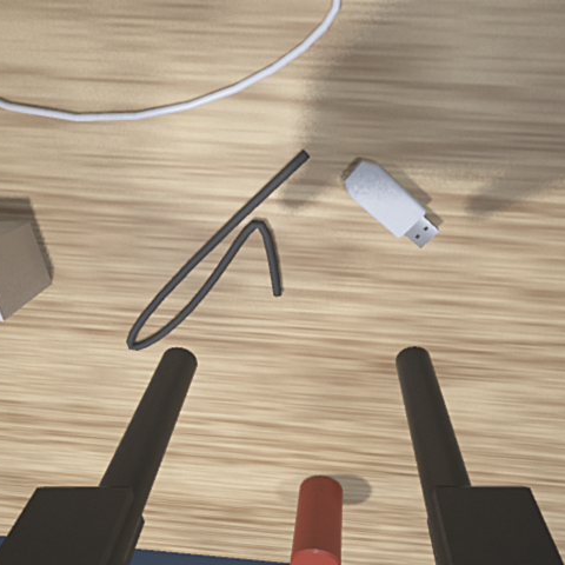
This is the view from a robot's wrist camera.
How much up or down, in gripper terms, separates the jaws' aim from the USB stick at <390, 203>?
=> 0.029 meters up
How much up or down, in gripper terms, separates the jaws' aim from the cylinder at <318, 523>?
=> 0.173 meters down
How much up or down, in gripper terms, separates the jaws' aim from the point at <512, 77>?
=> 0.079 meters up
